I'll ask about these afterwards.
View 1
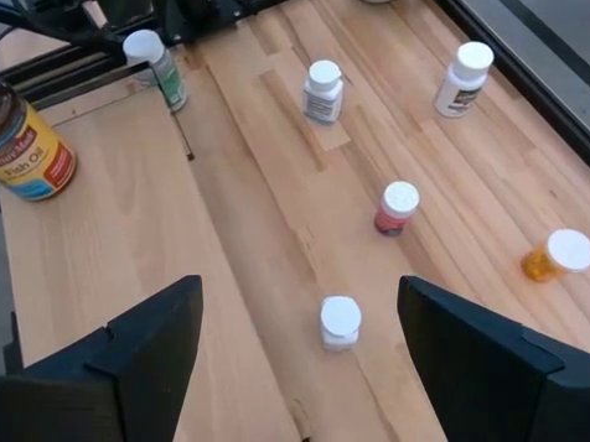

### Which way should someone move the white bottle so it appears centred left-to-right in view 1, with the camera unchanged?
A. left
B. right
A.

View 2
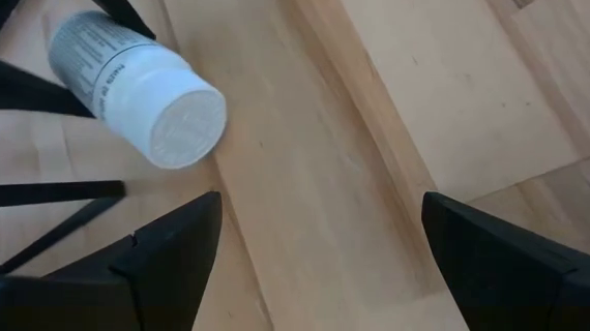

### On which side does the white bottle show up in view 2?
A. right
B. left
B.

